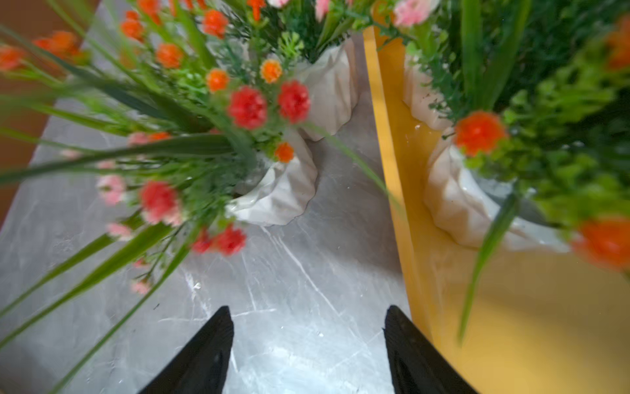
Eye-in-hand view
> I want to touch the shallow yellow storage box @ (548,341). How should I move, in my own frame (centimetres)?
16.2 to the right; 6.3 down; 3.1 forward
